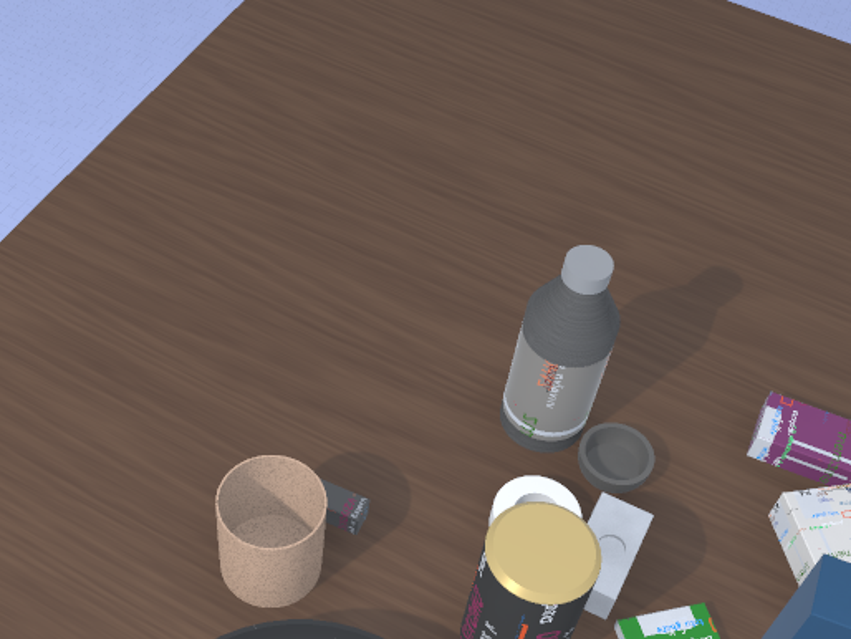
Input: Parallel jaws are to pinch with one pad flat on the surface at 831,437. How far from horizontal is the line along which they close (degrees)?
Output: 90
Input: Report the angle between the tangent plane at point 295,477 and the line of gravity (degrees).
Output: 0
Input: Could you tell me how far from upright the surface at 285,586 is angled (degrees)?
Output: 1
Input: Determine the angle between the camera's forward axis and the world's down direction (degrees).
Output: 40
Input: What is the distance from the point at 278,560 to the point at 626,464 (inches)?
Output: 10.8
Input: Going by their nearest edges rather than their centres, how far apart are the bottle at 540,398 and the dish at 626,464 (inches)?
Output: 0.2
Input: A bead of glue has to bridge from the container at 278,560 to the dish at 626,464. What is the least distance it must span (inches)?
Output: 7.5
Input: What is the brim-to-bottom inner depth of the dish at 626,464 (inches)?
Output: 0.6
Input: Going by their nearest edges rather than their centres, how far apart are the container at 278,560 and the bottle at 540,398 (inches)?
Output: 6.4
